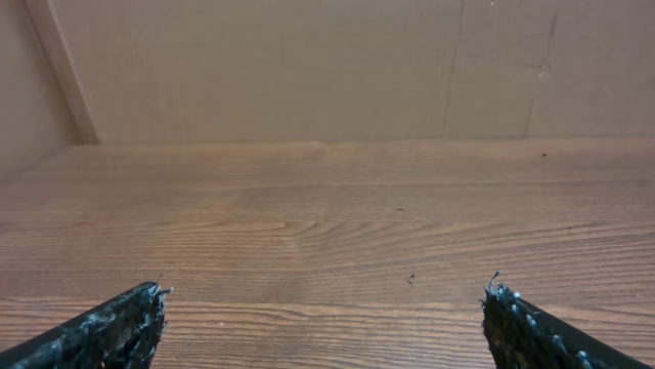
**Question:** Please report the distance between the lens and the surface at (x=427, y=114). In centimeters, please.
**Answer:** The depth is 59.2 cm.

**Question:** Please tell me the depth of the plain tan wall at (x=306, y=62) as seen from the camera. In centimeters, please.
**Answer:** Looks like 56.0 cm.

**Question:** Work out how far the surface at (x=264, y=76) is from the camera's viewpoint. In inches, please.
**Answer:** Estimated at 22.7 in.

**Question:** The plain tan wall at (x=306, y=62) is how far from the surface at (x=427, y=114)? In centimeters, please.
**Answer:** approx 23.0 cm

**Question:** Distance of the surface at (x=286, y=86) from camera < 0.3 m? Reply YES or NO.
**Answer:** NO

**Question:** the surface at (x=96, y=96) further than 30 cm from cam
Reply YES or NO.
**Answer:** YES

